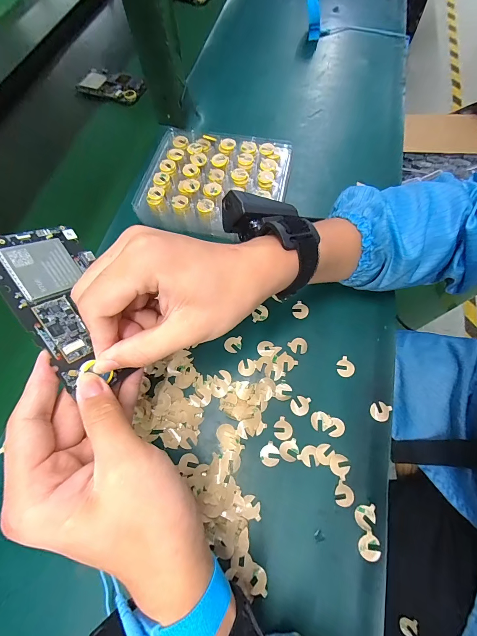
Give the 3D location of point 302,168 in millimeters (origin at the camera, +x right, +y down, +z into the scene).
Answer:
(90, -208, 402)

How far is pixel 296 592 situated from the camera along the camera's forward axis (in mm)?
227

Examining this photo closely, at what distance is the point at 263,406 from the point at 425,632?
1.153 feet

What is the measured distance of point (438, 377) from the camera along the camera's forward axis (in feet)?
1.395

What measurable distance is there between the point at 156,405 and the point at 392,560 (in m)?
0.375

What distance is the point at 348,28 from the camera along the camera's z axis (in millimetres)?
548

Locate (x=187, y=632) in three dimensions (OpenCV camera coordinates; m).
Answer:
(-0.027, 0.170, 0.156)

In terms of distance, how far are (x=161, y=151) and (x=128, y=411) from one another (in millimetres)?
333

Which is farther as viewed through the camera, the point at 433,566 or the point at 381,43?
the point at 381,43

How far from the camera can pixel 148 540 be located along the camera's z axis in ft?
0.498

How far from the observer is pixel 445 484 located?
377 millimetres

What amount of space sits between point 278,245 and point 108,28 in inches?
26.67

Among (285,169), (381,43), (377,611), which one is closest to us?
(377,611)

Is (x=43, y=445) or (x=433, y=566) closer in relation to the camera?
(x=43, y=445)

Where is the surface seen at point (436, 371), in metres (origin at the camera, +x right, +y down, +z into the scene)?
(0.296, 0.080, 0.433)

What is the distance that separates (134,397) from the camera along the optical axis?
21.9 cm

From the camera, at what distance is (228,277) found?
0.189m

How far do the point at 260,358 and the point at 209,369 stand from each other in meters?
0.053

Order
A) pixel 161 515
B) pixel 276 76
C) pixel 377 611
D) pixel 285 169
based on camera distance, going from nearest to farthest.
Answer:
pixel 161 515 < pixel 377 611 < pixel 285 169 < pixel 276 76

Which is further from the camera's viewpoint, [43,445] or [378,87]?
[378,87]

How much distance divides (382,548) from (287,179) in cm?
38.3

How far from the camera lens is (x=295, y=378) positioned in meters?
0.290

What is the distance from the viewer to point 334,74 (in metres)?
0.496
